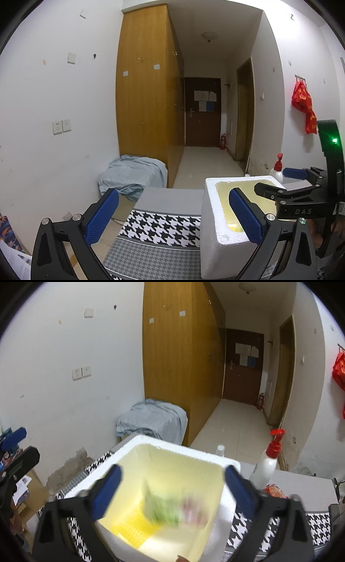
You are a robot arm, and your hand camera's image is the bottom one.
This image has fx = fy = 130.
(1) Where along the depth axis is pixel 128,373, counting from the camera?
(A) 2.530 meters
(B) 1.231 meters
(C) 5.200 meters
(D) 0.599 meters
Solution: B
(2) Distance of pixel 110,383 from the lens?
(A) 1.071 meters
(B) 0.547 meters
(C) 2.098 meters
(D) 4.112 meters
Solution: A
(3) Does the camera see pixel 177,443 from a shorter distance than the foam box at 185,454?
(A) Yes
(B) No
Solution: B
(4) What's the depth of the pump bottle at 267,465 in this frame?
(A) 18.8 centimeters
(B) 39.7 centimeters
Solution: A
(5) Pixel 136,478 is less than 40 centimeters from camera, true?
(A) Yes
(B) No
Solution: A
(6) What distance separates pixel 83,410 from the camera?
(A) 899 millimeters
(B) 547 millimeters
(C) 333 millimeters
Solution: A
